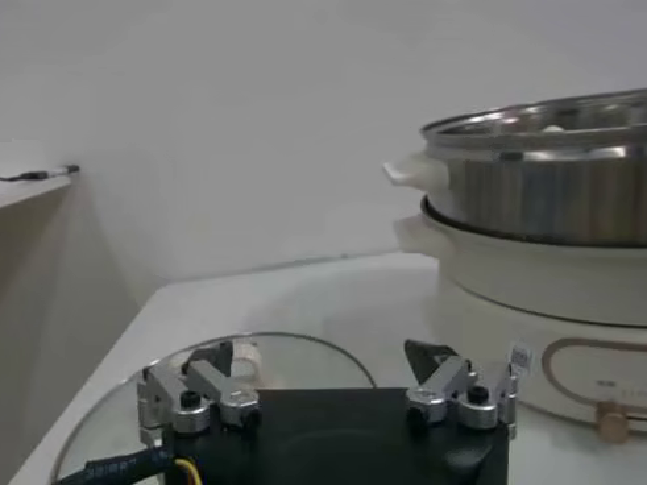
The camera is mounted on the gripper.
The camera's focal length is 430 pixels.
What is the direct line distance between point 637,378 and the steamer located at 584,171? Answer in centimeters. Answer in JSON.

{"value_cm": 14.2}

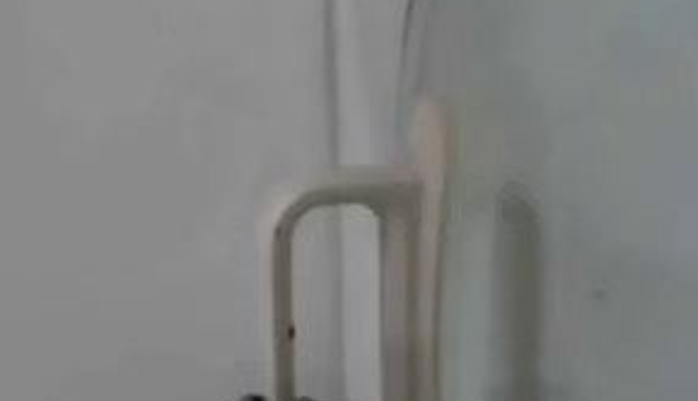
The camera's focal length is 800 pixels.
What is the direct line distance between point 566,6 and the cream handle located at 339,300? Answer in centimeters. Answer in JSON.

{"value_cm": 41.9}

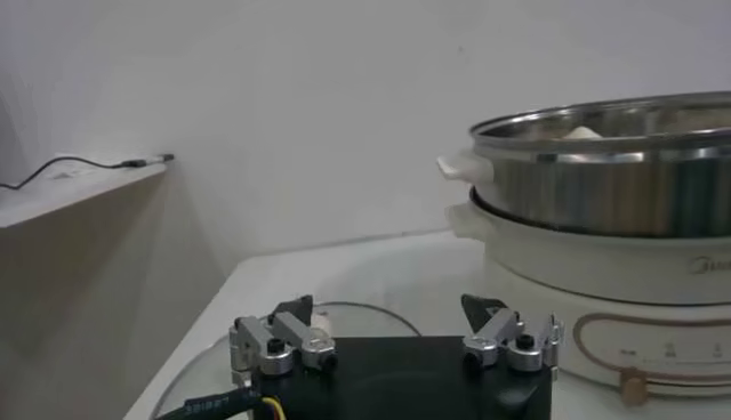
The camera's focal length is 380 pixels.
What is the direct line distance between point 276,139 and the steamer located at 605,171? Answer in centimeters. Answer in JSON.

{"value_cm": 54.8}

